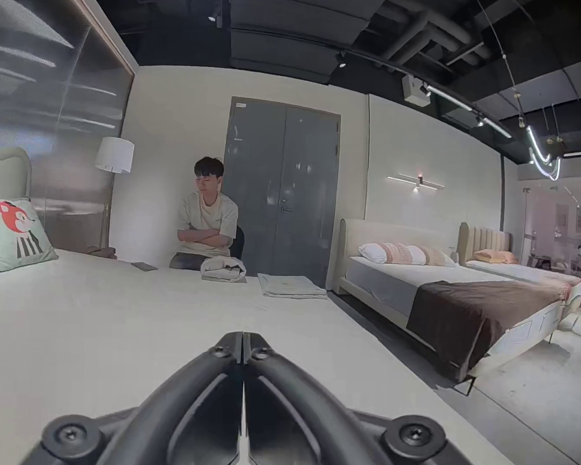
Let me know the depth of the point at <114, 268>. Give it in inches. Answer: About 38.8 inches.
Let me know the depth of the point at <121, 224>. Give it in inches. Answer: About 94.9 inches.
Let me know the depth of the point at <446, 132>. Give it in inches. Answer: About 138.2 inches.
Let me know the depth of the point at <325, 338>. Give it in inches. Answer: About 27.2 inches.
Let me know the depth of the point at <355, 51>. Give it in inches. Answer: About 85.7 inches.
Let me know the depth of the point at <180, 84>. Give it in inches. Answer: About 99.1 inches.
